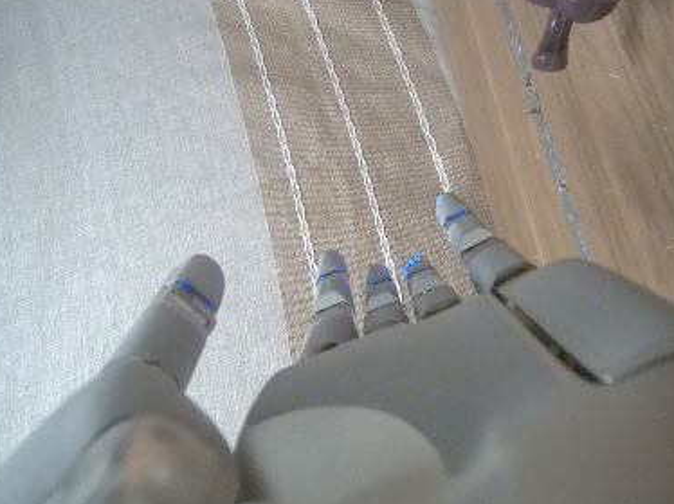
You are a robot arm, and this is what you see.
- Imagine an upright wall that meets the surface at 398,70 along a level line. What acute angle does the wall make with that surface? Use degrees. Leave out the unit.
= 1
